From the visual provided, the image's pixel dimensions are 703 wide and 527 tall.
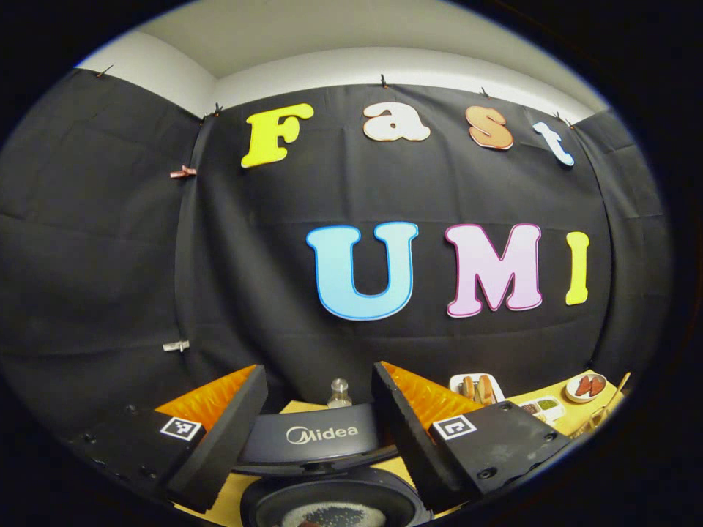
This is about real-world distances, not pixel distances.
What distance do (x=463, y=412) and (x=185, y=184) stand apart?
41.18 inches

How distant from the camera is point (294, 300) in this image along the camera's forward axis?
66.5cm

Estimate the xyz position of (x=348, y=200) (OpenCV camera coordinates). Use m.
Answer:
(-0.004, -0.216, 0.681)

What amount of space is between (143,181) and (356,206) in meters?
0.74

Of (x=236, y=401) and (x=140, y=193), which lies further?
(x=140, y=193)

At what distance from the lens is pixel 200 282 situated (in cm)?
68.2

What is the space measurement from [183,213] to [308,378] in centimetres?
80.2

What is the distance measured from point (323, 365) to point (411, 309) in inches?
12.43

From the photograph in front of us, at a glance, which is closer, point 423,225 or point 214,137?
point 423,225

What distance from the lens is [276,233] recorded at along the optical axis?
698 mm

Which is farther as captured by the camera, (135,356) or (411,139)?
(411,139)

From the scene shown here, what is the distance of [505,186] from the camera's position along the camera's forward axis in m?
0.62

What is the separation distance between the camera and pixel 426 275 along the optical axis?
2.092 feet

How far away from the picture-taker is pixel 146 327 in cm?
49.3

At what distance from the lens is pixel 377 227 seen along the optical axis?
666 millimetres

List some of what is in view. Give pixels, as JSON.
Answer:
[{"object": "rice cooker", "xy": [319, 435]}]

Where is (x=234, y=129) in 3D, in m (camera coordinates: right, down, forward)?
(-0.479, -0.677, 0.766)

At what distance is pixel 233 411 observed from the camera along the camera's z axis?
0.08 m
